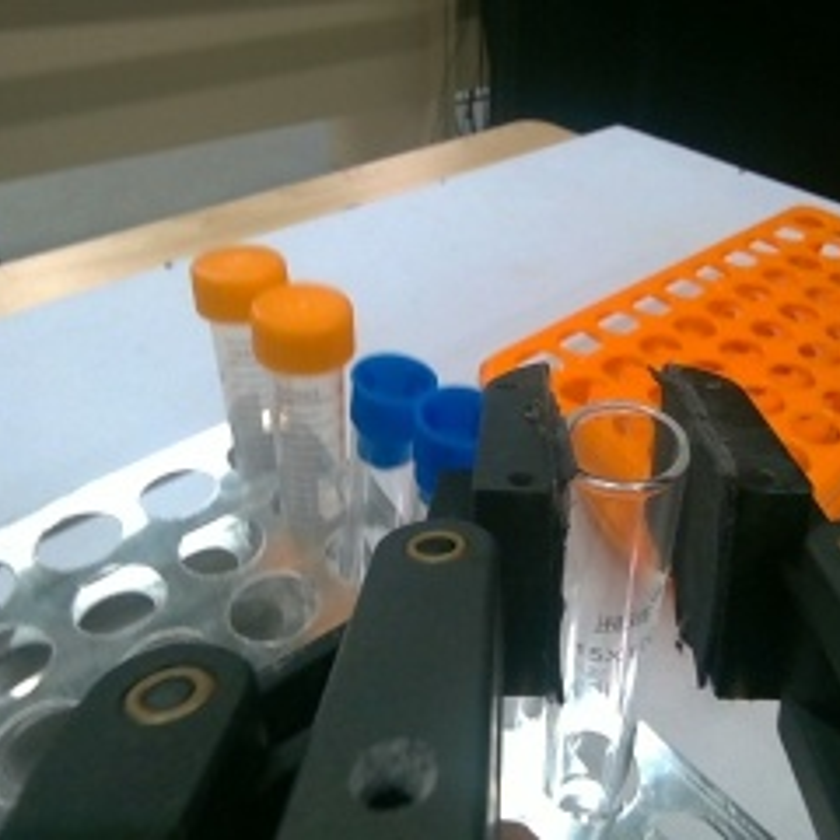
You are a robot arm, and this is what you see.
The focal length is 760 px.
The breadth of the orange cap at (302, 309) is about 1.9 cm.
